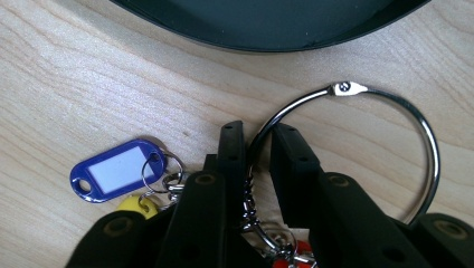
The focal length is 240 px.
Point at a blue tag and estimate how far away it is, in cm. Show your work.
Pixel: (105, 175)
Opposite edges: (110, 150), (127, 193)
Size in the image = sqrt((127 - 110)^2 + (193 - 150)^2) = 46 px
Actual size: about 2.1 cm
Distance from the camera = focal length * actual size / size in the image = 240 * 2.1 / 46 = 11.0 cm
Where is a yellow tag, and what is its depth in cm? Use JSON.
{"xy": [150, 208], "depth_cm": 11.2}
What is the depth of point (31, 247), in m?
0.12
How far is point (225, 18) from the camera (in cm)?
9.1
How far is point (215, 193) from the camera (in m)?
0.07
